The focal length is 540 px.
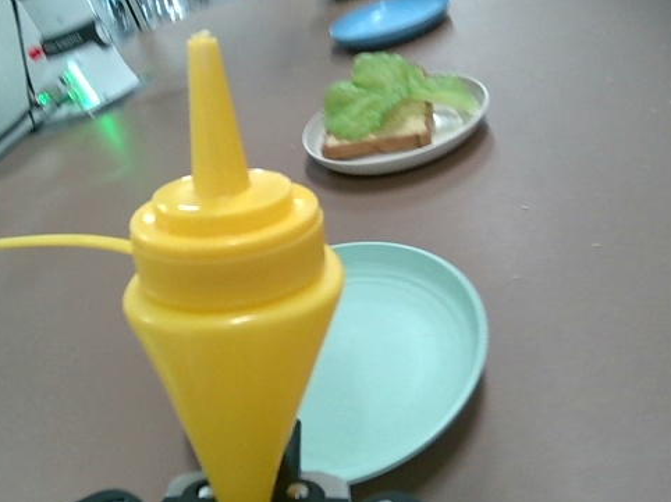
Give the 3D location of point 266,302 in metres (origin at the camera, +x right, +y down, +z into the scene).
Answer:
(-0.013, 0.009, 0.099)

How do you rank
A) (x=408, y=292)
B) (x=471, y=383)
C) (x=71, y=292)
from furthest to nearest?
1. (x=71, y=292)
2. (x=408, y=292)
3. (x=471, y=383)

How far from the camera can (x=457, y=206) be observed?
46.6cm

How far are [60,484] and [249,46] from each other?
36.60 inches

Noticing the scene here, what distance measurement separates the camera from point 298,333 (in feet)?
0.332

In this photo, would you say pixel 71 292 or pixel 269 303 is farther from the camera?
pixel 71 292

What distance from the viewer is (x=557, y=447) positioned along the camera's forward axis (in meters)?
0.276

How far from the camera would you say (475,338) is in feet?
1.045

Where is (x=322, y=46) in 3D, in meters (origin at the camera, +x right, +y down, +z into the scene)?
(-0.024, -0.355, 0.938)

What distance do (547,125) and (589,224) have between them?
0.162 meters

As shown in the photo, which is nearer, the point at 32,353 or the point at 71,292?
the point at 32,353

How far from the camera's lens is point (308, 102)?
2.466ft

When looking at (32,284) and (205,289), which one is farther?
(32,284)

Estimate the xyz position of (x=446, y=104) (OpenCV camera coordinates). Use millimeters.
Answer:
(116, -153, 574)

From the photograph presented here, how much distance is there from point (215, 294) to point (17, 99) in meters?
1.480

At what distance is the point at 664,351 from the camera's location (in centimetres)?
30.4

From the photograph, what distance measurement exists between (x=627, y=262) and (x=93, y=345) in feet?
1.359

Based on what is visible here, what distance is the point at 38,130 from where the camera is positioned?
41.13 inches

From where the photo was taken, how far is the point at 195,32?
1345mm

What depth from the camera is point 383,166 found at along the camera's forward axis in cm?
51.4

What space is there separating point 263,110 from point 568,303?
1.800 ft

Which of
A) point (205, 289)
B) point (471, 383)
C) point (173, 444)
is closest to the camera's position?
point (205, 289)

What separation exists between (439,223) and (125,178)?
465 millimetres
